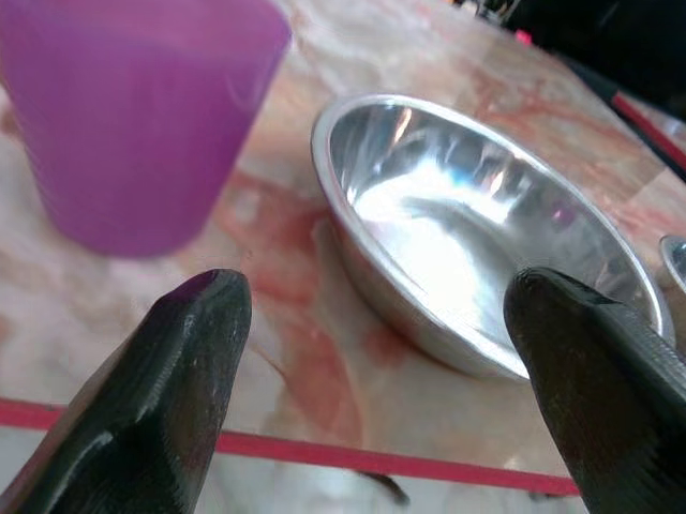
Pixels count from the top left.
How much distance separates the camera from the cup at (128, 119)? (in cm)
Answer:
That's 10.4 cm.
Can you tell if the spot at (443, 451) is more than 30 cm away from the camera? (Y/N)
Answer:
N.
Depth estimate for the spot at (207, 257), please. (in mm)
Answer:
Somewhere near 158 mm.
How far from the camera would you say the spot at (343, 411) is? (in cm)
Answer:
Roughly 14.0 cm from the viewpoint.
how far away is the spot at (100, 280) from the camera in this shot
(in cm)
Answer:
That's 13.6 cm.
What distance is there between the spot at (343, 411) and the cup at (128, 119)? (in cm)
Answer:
My estimate is 10.4 cm.
